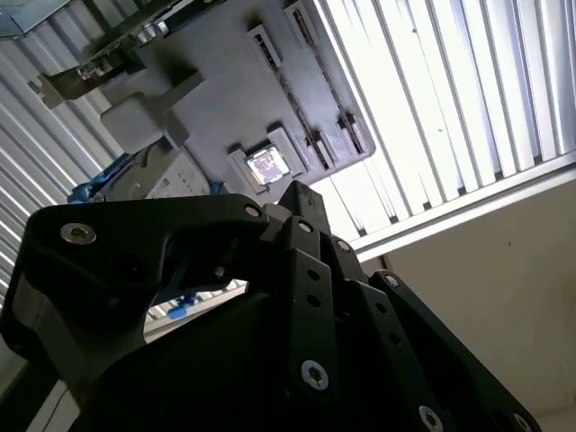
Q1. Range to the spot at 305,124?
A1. 34.6 cm.

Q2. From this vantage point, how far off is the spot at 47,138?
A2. 36.7 cm.

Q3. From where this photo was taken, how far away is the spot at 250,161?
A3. 35.8 cm.

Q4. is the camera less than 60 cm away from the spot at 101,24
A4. Yes.

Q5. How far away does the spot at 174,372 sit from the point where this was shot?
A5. 6.1 cm.

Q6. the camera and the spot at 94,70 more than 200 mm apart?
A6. Yes.

